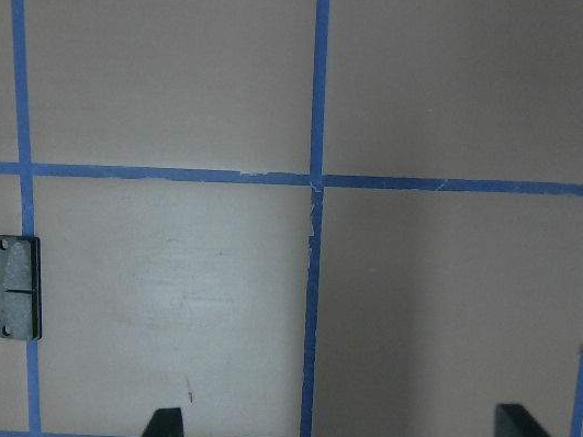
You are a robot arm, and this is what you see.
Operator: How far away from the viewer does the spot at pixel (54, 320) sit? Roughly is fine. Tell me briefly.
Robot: From where the picture was taken, the spot at pixel (54, 320) is about 44 centimeters away.
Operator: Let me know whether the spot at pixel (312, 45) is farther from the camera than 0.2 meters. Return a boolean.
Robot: true
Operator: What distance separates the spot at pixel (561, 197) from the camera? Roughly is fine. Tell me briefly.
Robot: From the viewpoint of this photo, the spot at pixel (561, 197) is 42 centimeters away.
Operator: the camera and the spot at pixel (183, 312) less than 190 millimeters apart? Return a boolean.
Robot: false
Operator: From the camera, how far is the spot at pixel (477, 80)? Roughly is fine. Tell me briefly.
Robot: Looking through the camera, the spot at pixel (477, 80) is about 41 centimeters away.
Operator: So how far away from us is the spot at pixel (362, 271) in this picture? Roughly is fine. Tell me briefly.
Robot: Relative to the camera, the spot at pixel (362, 271) sits at a depth of 43 centimeters.
